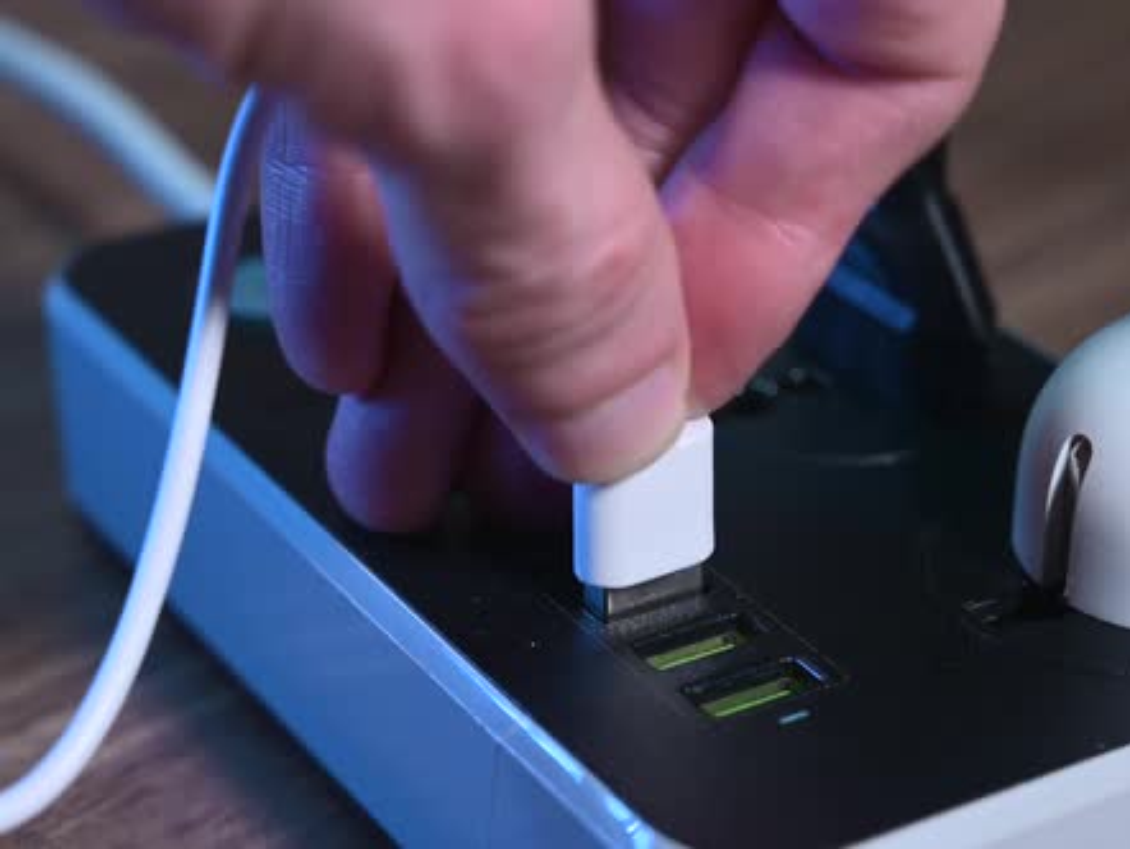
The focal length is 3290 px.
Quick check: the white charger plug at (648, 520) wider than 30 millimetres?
no
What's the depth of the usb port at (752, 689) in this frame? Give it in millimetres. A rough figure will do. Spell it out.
three hundred sixty-four millimetres
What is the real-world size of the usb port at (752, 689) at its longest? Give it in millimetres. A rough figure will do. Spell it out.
fourteen millimetres
